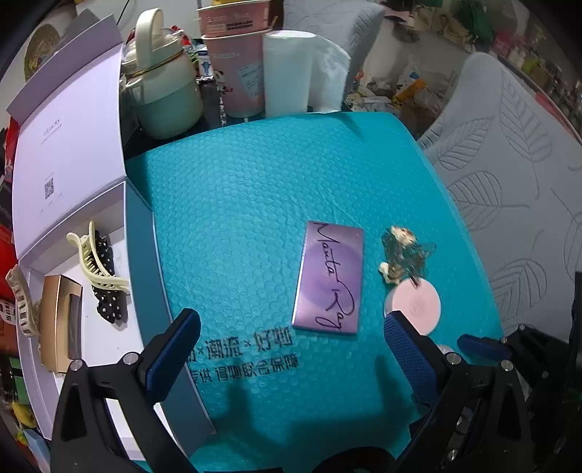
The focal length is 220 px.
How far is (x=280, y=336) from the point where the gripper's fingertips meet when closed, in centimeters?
4.7

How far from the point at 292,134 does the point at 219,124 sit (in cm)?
11.7

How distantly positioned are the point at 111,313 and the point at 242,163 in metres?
0.195

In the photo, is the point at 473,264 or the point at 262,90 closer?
the point at 473,264

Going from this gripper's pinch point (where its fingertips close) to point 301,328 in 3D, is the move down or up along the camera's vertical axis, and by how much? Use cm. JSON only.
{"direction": "down", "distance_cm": 2.5}

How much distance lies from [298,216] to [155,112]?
0.225 m

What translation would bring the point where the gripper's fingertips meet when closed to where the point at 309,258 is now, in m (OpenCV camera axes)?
(0.016, -0.025, 0.041)

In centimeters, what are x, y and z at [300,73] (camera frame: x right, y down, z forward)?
(1.3, -20.6, 20.8)

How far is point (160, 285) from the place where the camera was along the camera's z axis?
0.166 m

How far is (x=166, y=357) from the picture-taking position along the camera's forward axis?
0.229 feet

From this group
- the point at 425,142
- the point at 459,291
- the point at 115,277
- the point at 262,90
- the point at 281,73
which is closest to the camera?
the point at 115,277

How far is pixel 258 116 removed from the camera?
27.9cm

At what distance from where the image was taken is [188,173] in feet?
0.706

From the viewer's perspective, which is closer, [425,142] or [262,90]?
[262,90]

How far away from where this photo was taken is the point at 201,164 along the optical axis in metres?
0.219

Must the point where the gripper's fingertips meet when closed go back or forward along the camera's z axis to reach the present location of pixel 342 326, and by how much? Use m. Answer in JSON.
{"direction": "forward", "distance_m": 0.022}

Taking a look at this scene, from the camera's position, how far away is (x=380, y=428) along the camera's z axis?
0.421ft

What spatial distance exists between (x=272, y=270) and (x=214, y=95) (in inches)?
13.05

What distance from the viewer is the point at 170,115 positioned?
22.0cm

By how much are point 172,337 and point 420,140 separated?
43.5 cm

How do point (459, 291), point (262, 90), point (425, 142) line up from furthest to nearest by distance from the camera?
point (425, 142) → point (262, 90) → point (459, 291)

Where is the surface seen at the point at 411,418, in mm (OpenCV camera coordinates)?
(107, 151, 130)

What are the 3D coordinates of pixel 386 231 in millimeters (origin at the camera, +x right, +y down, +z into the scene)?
(87, -13, 188)

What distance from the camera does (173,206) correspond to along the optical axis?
201mm

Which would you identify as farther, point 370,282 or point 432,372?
point 370,282

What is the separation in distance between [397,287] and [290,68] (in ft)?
0.844

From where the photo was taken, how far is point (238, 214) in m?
0.200
